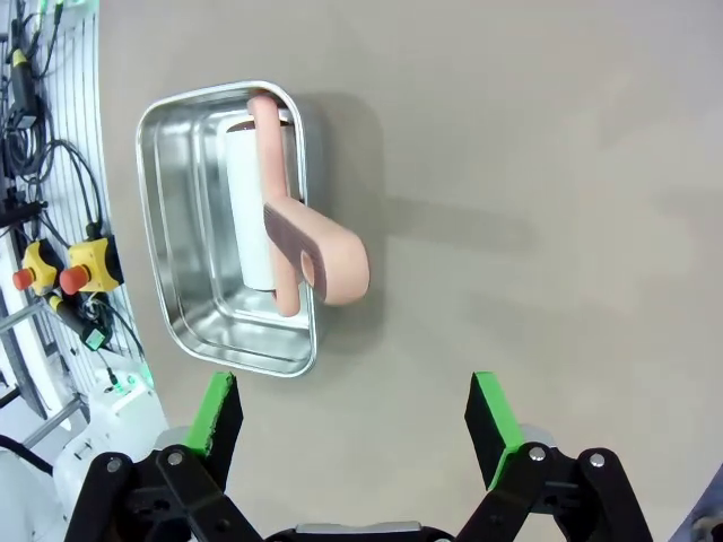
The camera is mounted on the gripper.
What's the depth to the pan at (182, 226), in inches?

11.4 in

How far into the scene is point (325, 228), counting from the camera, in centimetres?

14.4 cm

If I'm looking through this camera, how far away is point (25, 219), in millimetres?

520 mm

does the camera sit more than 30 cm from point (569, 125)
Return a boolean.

False

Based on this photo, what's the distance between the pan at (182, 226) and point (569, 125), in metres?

0.274 m

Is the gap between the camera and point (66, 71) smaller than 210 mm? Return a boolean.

False

